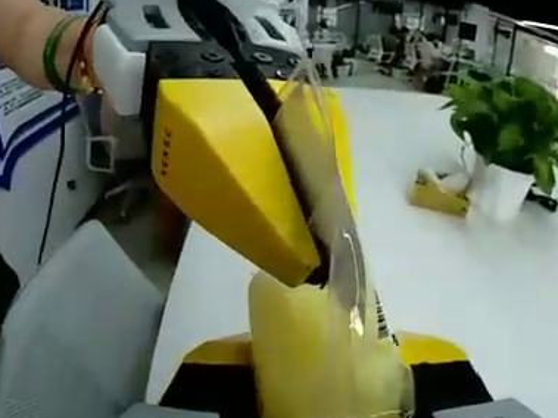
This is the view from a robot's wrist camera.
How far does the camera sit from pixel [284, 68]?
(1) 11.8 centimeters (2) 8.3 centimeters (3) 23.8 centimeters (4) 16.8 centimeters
(2) 8.3 centimeters
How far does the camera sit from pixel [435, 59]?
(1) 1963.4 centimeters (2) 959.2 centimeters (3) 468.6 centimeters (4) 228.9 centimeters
(3) 468.6 centimeters
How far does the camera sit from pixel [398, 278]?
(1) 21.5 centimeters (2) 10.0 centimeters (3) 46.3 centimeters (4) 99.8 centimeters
(3) 46.3 centimeters
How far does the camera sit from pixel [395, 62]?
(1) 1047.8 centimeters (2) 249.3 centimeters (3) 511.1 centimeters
(3) 511.1 centimeters
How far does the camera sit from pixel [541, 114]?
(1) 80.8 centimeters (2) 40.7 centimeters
(2) 40.7 centimeters
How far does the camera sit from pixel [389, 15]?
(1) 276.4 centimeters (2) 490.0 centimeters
(2) 490.0 centimeters
